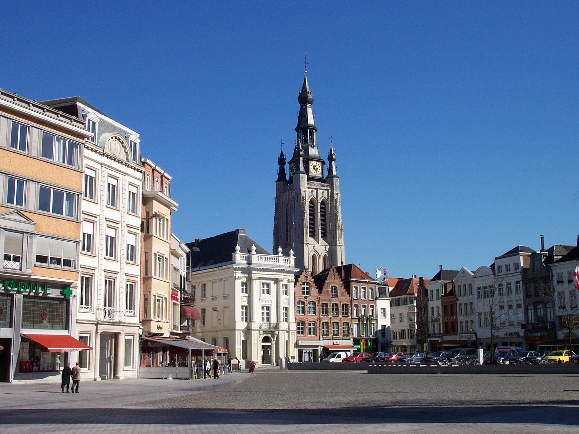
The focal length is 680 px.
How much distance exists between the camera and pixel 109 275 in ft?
131

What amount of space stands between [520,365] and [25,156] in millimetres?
35644

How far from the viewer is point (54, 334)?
3410 cm

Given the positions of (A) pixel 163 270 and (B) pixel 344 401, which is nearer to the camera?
(B) pixel 344 401

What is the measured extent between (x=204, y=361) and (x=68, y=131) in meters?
19.0

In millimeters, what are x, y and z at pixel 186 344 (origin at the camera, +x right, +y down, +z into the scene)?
(-6765, 8391, 44323)

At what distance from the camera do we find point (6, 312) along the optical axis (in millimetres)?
31706

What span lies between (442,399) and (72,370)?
14.5m

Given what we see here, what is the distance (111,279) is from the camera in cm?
4015

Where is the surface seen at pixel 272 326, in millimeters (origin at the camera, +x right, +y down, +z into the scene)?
(-1943, 12775, 78856)

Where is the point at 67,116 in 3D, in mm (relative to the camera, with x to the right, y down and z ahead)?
(-11626, -5299, 35323)

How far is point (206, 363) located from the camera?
45.7 metres

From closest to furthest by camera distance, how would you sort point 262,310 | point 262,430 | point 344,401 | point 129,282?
point 262,430 → point 344,401 → point 129,282 → point 262,310

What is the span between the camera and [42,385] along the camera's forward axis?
3288cm

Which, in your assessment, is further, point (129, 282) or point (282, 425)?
point (129, 282)

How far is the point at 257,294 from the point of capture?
258 ft

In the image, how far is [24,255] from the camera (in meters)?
32.4

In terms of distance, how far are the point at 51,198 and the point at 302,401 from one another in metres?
18.4

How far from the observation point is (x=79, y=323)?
121 ft

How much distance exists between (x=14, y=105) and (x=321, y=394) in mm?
19660

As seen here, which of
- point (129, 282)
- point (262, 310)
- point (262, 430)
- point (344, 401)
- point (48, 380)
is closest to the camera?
point (262, 430)

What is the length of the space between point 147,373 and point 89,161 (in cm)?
1450

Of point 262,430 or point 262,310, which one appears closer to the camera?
point 262,430
